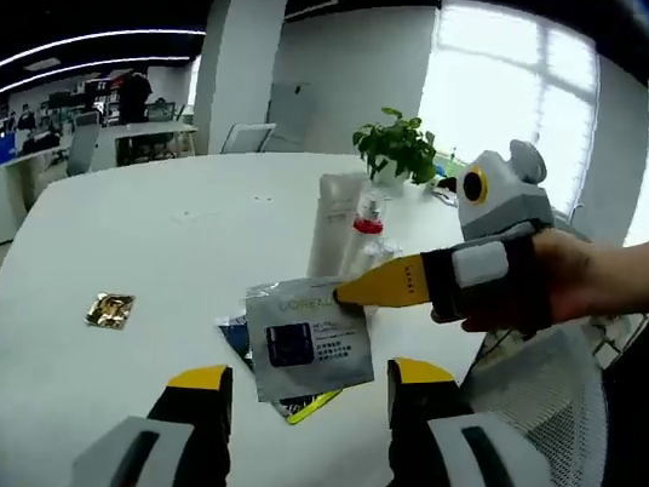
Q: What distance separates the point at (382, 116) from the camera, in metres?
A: 2.492 m
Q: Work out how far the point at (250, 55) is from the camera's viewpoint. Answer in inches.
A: 88.0 in
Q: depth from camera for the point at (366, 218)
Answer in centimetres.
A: 32.1 cm
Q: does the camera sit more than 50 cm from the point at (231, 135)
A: Yes
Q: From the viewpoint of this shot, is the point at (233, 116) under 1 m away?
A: No
